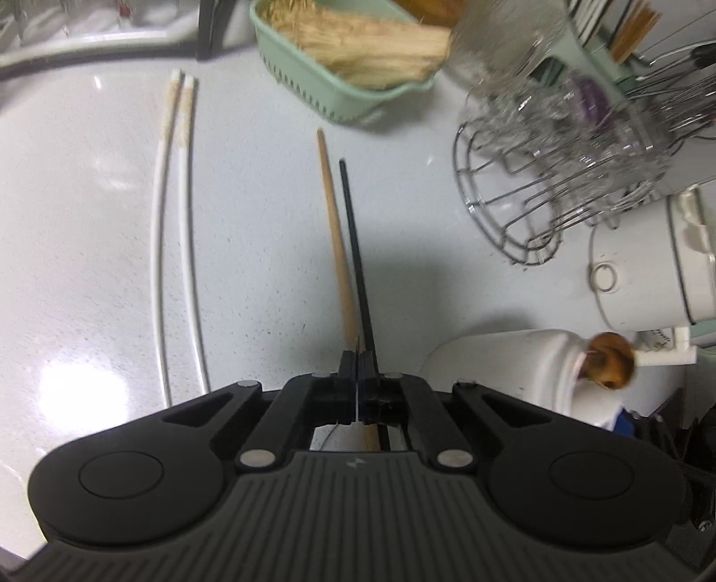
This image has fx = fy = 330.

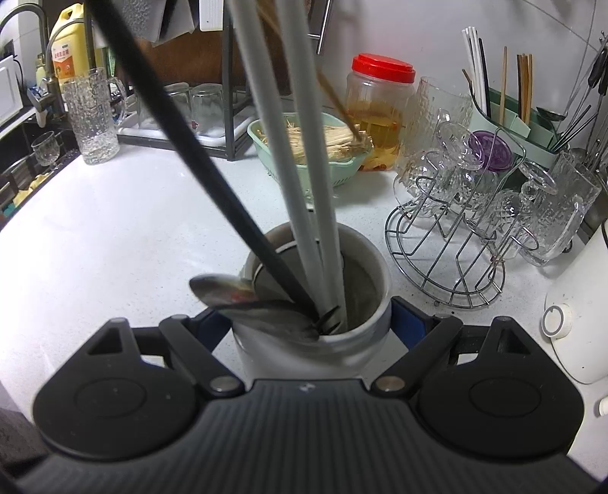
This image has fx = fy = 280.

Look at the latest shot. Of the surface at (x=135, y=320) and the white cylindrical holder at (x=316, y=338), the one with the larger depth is the surface at (x=135, y=320).
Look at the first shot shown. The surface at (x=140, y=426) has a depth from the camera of sixty-two millimetres.
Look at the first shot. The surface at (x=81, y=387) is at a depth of one hundred forty-eight millimetres.
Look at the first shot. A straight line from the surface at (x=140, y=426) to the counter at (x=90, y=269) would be one hundred sixty-two millimetres long.
